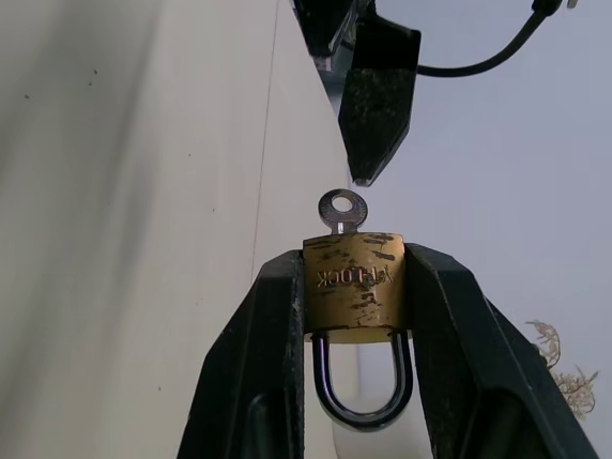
Is the point at (464, 276) nearer to the camera than the point at (102, 341), or the other way round?
point at (464, 276)
what is distance of the point at (360, 224) to the camera
Answer in centimetres.
11.2
the depth at the point at (391, 35)? Answer in centimetres.
16.5
